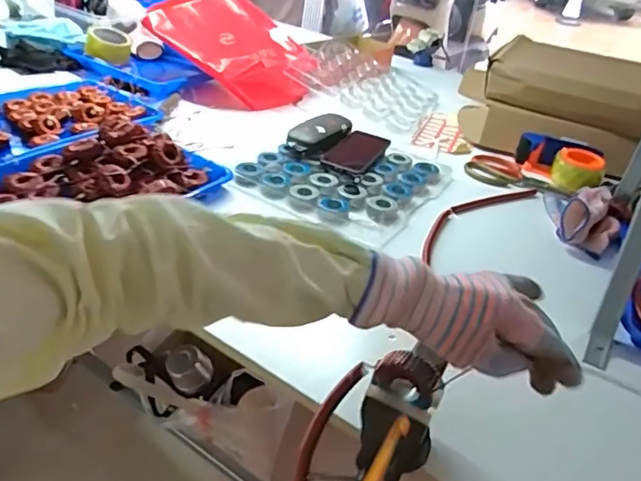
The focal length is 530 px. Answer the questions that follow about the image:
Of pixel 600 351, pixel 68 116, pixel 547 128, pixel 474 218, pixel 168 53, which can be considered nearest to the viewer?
pixel 600 351

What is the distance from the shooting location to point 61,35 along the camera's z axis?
1.227m

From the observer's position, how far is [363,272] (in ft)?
1.184

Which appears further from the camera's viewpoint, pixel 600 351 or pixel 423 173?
pixel 423 173

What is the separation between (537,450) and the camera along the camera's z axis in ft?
2.019

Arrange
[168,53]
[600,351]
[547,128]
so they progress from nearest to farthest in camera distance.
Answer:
[600,351] → [547,128] → [168,53]

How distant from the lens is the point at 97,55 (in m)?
1.201

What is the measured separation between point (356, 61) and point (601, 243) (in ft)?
2.344

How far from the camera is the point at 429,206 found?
2.791 ft

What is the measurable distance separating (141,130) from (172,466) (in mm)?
751

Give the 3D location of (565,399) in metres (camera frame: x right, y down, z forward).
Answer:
(0.282, 0.182, 0.613)

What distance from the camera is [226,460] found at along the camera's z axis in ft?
3.341

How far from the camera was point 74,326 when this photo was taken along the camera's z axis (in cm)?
29.8

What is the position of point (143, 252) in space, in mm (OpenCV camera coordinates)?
(-104, 7, 310)

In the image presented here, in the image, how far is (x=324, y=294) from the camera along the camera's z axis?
0.357 metres

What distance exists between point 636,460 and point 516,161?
60.1 cm

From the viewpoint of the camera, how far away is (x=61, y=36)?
4.012 feet

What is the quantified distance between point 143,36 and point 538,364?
1198 millimetres

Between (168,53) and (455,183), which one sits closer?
(455,183)

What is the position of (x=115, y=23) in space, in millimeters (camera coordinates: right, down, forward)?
(-499, -527, 1285)

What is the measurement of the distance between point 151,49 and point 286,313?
1088 mm

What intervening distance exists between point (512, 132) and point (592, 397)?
601mm

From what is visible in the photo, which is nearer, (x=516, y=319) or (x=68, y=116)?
(x=516, y=319)
